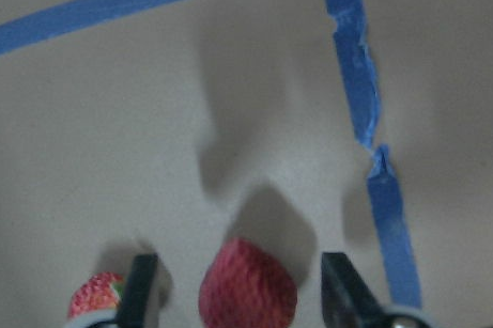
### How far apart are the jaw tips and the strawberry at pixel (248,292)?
1.2 centimeters

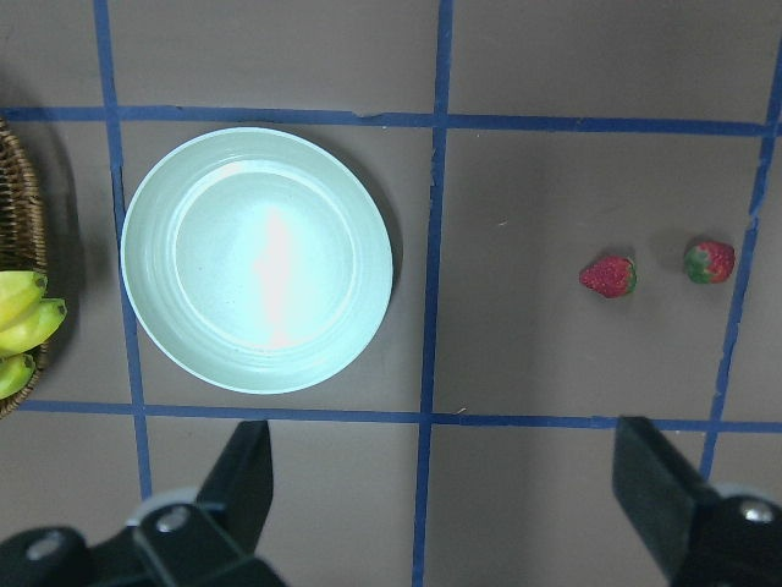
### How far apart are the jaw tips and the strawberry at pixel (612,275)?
29.4 centimeters

